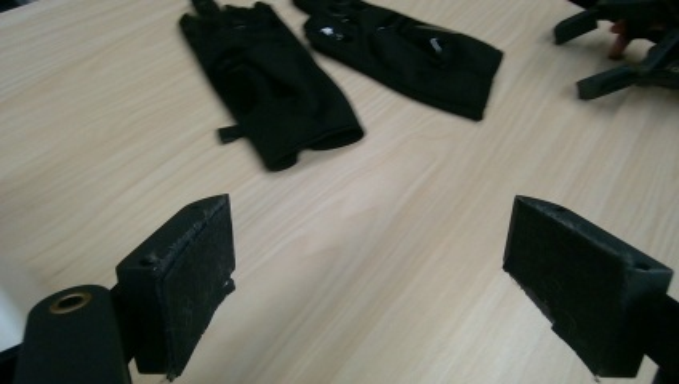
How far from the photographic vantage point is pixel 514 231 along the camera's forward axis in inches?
3.46

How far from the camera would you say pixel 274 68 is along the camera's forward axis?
0.287 metres

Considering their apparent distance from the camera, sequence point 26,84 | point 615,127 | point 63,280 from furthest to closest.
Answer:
point 615,127
point 26,84
point 63,280

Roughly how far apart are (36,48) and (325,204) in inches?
10.85

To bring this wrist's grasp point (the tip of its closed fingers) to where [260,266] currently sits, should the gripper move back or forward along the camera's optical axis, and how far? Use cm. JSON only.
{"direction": "forward", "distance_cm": 10.4}

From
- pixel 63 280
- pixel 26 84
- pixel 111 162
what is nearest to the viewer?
pixel 63 280

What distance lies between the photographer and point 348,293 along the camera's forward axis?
0.710ft

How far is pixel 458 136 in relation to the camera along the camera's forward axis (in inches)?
11.63

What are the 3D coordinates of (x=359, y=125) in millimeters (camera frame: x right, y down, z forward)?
(15, -52, 272)

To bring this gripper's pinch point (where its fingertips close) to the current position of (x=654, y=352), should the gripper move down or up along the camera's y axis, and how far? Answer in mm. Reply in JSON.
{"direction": "down", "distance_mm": 21}

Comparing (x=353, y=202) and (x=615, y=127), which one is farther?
(x=615, y=127)

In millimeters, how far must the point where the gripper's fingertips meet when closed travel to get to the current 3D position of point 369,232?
127

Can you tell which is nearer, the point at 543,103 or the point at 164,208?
the point at 164,208

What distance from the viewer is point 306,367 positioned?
19.3 cm

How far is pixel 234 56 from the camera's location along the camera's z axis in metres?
0.289

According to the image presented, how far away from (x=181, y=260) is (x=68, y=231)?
20.3 cm

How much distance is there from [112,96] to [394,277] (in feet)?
0.836

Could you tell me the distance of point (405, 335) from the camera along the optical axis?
208 mm

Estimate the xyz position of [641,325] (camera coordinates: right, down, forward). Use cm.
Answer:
(5.5, 2.4, 6.3)

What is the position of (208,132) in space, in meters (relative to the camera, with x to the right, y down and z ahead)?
(-0.100, -0.046, 0.265)

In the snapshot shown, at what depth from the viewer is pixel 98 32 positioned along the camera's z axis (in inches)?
12.01

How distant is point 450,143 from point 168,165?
0.220 m

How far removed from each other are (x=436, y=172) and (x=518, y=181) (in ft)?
0.223

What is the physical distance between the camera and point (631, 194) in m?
0.286

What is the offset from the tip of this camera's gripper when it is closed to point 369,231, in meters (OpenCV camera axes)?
(0.011, 0.019, 0.126)

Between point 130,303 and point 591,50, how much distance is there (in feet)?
1.613
